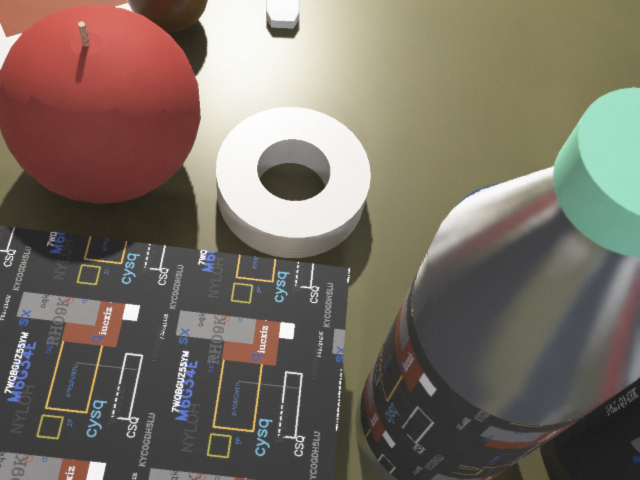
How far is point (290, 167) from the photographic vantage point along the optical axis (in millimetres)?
360

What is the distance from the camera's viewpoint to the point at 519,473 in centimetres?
30.4

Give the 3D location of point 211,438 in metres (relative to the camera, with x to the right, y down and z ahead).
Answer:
(-0.037, 0.068, 0.267)

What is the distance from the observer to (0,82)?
0.977 feet

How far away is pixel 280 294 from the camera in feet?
0.967

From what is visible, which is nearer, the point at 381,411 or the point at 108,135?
the point at 381,411

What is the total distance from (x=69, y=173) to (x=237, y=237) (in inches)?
3.08

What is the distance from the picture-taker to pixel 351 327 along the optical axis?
32.6 centimetres

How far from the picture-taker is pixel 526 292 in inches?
6.54

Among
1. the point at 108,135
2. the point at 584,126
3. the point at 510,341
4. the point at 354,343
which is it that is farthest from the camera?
the point at 354,343

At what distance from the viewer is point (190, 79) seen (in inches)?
12.30

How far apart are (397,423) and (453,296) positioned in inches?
3.11

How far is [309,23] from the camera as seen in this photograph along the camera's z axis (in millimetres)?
403

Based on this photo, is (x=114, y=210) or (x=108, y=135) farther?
(x=114, y=210)

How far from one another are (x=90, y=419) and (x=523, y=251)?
0.169 meters

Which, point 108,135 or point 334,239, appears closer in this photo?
point 108,135

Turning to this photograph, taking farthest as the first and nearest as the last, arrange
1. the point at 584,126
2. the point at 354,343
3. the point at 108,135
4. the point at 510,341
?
1. the point at 354,343
2. the point at 108,135
3. the point at 510,341
4. the point at 584,126

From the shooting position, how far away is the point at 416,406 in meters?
0.225

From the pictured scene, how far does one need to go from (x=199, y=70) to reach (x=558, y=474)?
0.244 meters

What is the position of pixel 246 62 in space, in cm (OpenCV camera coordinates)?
(-3.6, -8.8, 38.7)

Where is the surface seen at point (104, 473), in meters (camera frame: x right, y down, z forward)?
(-0.071, 0.077, 0.258)

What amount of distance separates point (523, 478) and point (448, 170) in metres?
0.142
